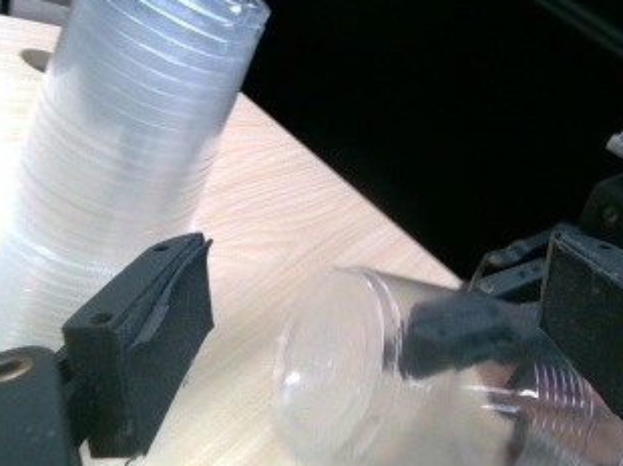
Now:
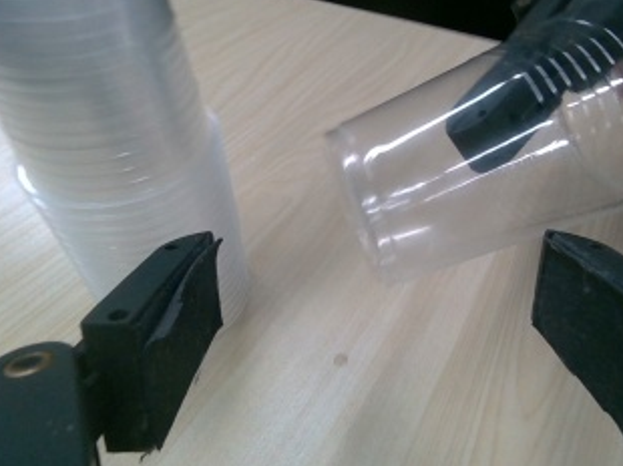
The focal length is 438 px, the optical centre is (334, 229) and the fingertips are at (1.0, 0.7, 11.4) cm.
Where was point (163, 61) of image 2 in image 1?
[198, 157]
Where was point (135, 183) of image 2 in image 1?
[99, 253]
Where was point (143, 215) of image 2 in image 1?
[86, 279]
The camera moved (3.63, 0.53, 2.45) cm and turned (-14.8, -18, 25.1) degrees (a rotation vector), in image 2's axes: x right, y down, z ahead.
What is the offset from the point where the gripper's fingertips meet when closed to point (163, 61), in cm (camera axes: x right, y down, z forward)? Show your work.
In image 1: (198, 157)
Lens distortion: small
Corrected for the turn = (198, 157) rotated by (14.8, 18, -25.1) degrees = (290, 81)
Shift in x = 290 - 163 = 127 px
Pixels from centre = 290 - 334 = -44 px
Depth = (focal length × move right - pixels from centre × move ahead) / shift = (438 × 3.63 - (-44) × 2.45) / 127 = (1589.94 - (-107.8)) / 127 = 1697.74 / 127 = 13.4 cm
Right of the camera = (x - centre x) × depth / focal length = (163 - 334) × 13.4 / 438 = -5.2 cm
Down from the camera = (y - centre y) × depth / focal length = (61 - 229) × 13.4 / 438 = -5.1 cm
Offset = (right, down, depth) - fingertips = (-5.2, -5.1, 13.4) - (1.0, 0.7, 11.4) = (-6.2, -5.8, 2.0) cm
Would closing now pinch that exact spot? no
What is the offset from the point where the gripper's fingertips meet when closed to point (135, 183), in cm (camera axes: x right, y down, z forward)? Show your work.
In image 1: (99, 253)
Lens distortion: small
Corrected for the turn = (99, 253) rotated by (14.8, 18, -25.1) degrees = (257, 205)
Shift in x = 257 - 135 = 122 px
Pixels from centre = 257 - 334 = -77 px
Depth = (focal length × move right - pixels from centre × move ahead) / shift = (438 × 3.63 - (-77) × 2.45) / 122 = (1589.94 - (-188.65)) / 122 = 1778.59 / 122 = 14.6 cm
Right of the camera = (x - centre x) × depth / focal length = (135 - 334) × 14.6 / 438 = -6.6 cm
Down from the camera = (y - centre y) × depth / focal length = (183 - 229) × 14.6 / 438 = -1.5 cm
Offset = (right, down, depth) - fingertips = (-6.6, -1.5, 14.6) - (1.0, 0.7, 11.4) = (-7.6, -2.2, 3.2) cm
Would closing now pinch that exact spot? no
